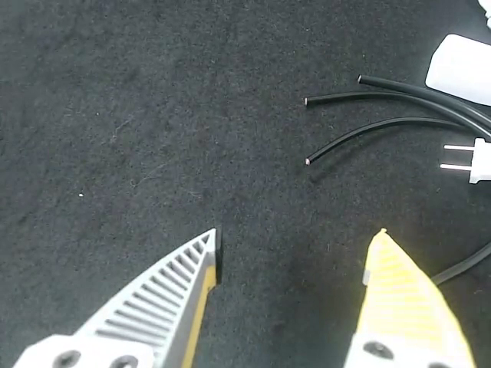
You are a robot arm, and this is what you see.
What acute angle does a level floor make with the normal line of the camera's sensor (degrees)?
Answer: 71 deg
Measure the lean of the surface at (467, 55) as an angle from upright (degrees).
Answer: 82 deg
